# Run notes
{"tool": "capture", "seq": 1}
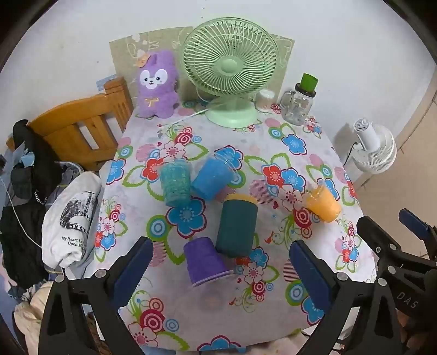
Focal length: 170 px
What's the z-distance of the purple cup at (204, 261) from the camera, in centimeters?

around 24.4 centimeters

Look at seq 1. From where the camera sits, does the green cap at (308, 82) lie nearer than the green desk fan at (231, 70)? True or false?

false

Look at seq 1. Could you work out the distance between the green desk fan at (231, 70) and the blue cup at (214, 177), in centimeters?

around 23.2 centimeters

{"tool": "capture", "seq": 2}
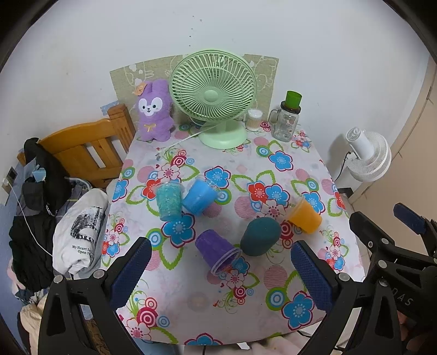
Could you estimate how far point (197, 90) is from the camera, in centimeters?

around 33.8 centimeters

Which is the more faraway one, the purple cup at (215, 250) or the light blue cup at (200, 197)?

the light blue cup

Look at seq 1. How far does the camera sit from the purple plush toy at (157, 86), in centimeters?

around 40.0 centimeters

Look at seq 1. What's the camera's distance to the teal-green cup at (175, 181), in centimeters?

around 31.1 centimeters

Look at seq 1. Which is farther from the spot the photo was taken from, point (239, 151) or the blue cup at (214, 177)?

point (239, 151)

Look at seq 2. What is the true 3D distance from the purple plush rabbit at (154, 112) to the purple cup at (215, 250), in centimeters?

around 46.5 centimeters

